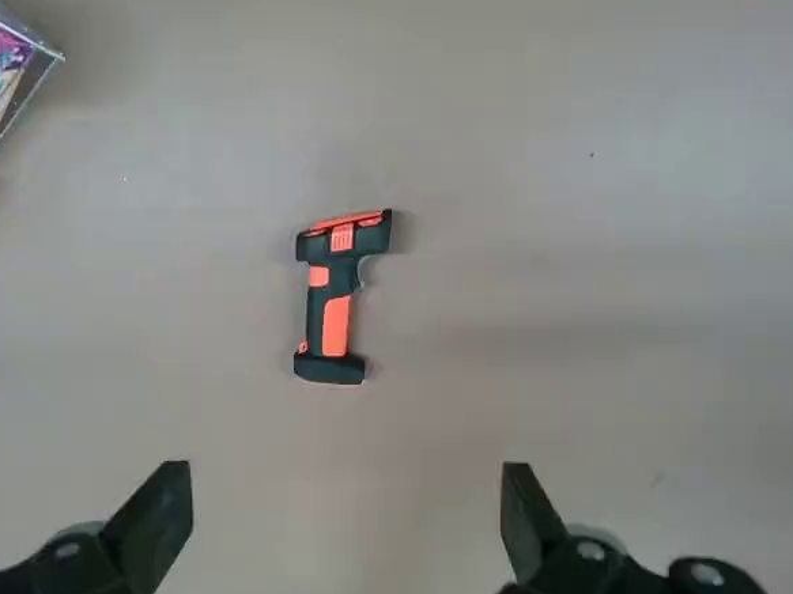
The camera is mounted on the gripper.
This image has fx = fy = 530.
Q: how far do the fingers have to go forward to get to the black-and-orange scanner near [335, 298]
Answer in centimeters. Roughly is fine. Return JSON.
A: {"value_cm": 40}
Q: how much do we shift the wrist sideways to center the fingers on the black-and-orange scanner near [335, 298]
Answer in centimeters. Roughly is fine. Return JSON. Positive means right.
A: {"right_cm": -4}
